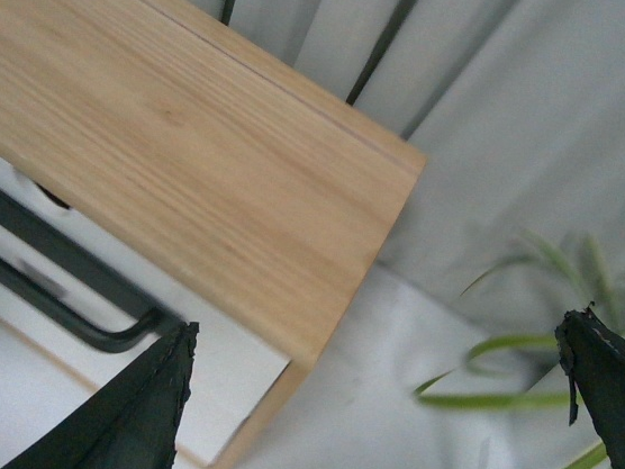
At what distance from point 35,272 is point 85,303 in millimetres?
39

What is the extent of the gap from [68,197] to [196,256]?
74mm

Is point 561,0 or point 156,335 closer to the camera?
point 156,335

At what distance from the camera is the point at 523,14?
35.3cm

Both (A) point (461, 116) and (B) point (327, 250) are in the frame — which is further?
(A) point (461, 116)

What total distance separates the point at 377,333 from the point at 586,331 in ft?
1.462

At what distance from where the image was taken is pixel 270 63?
16.58 inches

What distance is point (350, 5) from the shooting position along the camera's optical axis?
0.394m

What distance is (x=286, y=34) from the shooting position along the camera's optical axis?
0.448m

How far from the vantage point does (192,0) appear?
1.583 ft

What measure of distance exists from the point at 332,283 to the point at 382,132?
0.209m

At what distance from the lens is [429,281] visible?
22.72 inches

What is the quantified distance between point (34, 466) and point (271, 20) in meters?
0.455

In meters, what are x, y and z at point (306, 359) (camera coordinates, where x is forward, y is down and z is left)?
(0.223, 0.062, 0.003)

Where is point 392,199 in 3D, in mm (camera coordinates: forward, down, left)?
(345, -27, -62)

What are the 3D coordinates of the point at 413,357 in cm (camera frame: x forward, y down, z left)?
(52.1, 14.3, -11.7)

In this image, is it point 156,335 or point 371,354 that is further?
point 371,354

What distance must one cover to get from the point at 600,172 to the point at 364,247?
267 mm

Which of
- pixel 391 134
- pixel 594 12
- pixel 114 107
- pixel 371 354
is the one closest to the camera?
pixel 114 107

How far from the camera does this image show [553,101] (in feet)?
1.275

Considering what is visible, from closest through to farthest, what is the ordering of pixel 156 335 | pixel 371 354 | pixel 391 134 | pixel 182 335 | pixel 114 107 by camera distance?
pixel 182 335
pixel 156 335
pixel 114 107
pixel 391 134
pixel 371 354

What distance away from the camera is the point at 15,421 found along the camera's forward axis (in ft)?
1.104

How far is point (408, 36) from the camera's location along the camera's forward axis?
1.306 ft
